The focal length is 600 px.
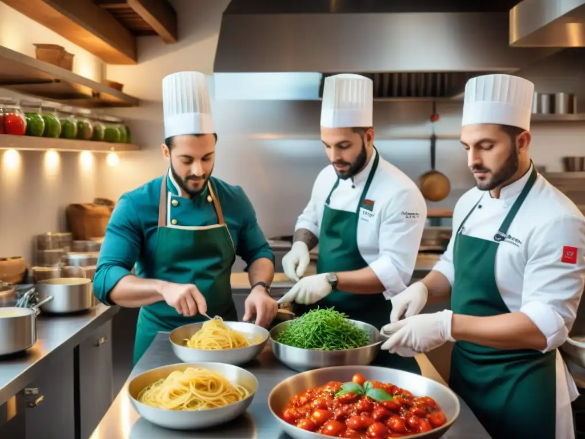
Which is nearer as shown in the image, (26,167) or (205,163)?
(205,163)

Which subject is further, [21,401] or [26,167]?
[26,167]

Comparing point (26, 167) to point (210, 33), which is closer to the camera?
point (26, 167)

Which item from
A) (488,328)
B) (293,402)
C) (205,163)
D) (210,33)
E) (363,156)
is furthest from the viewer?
(210,33)

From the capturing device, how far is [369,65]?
3801 millimetres

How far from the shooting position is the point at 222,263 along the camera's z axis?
8.14 ft

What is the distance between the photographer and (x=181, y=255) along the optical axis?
94.5 inches

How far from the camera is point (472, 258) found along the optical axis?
2.08 m

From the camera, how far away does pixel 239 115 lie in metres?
5.13

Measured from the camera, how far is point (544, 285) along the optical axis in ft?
5.95

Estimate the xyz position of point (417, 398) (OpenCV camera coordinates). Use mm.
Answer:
(312, 448, 1506)

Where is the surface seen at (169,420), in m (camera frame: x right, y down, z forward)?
(-0.29, 0.47, 1.40)

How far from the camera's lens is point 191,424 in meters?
1.41

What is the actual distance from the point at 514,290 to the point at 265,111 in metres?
3.50

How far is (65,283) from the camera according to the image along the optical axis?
2920 millimetres

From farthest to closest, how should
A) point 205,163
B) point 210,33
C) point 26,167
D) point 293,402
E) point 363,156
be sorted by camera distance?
point 210,33 → point 26,167 → point 363,156 → point 205,163 → point 293,402

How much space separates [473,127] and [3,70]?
6.78 ft

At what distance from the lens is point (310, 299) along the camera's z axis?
2492 millimetres

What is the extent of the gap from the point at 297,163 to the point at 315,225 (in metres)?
1.95

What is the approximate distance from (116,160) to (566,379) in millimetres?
4080

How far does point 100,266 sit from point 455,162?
3.63 m

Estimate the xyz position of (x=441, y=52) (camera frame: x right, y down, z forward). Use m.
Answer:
(0.94, -1.05, 3.81)

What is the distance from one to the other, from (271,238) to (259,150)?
772mm
